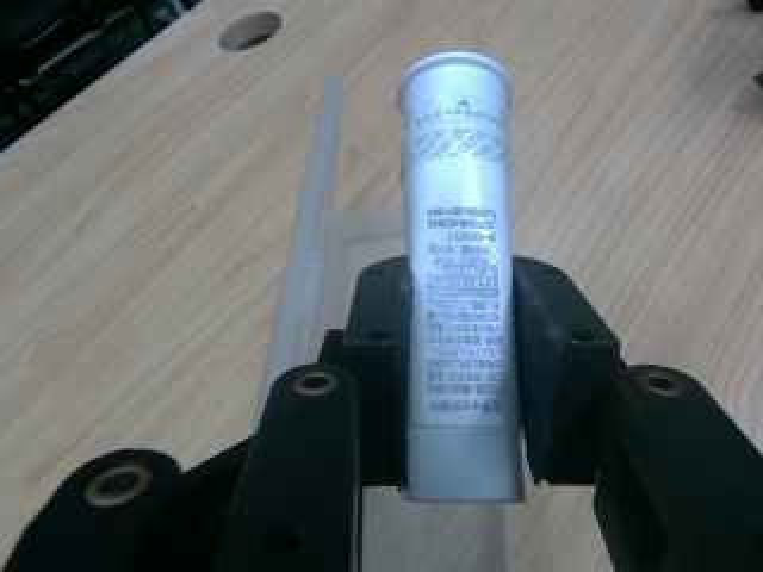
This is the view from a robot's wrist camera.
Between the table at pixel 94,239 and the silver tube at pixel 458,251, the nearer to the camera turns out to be the silver tube.
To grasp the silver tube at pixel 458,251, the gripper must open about 1.9 cm.
